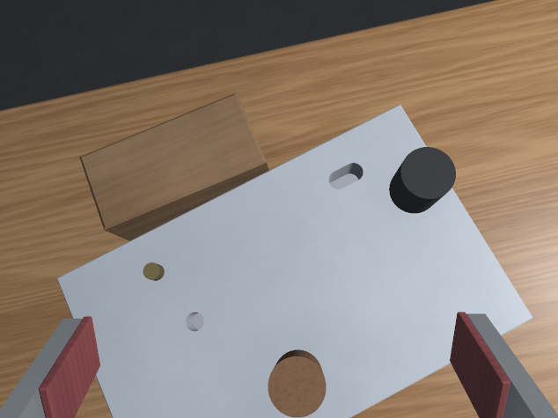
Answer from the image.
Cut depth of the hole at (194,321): 13 millimeters
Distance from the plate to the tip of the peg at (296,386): 33 millimeters
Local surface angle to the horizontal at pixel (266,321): 0°
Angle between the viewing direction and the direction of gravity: 13°
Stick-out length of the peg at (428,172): 26 millimeters
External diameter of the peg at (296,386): 20 millimeters
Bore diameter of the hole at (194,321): 8 millimeters
